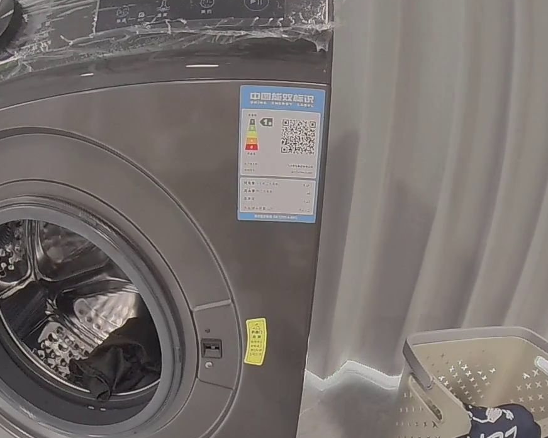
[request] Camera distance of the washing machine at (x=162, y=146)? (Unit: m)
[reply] 0.267 m
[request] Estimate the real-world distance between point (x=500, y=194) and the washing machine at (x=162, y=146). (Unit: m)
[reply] 0.894 m
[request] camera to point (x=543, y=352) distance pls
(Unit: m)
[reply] 0.561 m
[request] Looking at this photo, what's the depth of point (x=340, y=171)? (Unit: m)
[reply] 0.820 m
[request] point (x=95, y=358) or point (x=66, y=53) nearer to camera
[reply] Point (x=66, y=53)
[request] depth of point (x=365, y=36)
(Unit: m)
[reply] 0.729 m
